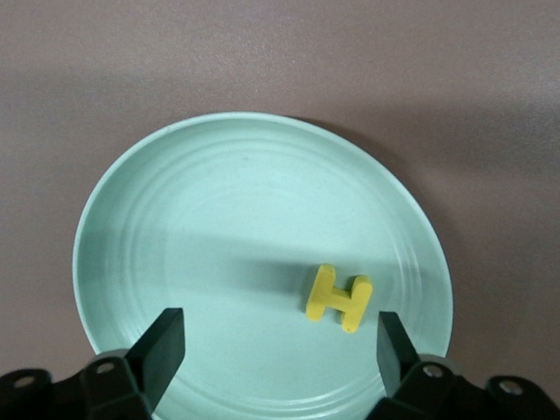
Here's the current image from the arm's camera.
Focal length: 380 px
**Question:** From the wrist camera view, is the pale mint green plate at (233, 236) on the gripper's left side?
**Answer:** Yes.

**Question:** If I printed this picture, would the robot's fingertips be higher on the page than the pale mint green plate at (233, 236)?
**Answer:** No.

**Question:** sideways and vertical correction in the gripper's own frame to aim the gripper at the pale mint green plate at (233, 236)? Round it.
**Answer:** Left: 3 cm / up: 3 cm.

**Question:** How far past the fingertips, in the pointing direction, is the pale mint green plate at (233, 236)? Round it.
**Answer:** About 5 cm.

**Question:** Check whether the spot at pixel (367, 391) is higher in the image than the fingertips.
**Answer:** No.

